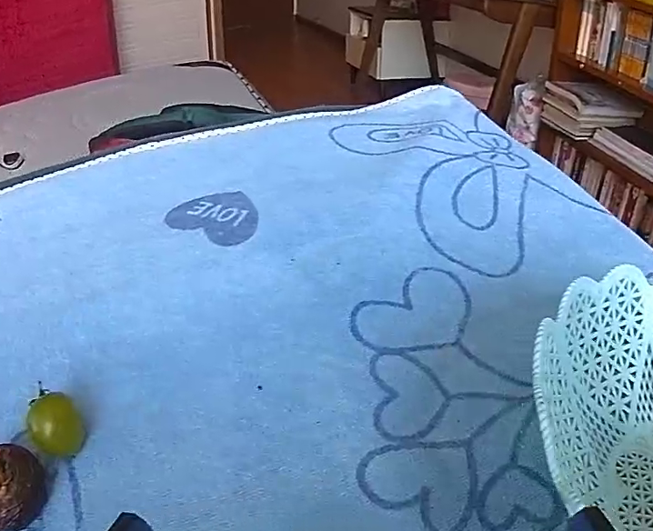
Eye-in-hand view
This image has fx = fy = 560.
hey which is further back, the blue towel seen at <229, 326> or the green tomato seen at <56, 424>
The blue towel is further away.
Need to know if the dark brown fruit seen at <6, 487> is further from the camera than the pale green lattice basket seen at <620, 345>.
no
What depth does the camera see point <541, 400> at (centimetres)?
The camera is 16.9 centimetres from point <541, 400>.
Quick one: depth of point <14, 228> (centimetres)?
I'd estimate 39.6 centimetres.
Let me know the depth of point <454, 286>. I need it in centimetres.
It's roughly 32.4 centimetres from the lens.
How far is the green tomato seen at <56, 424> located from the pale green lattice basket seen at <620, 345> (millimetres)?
Just about 268 millimetres.
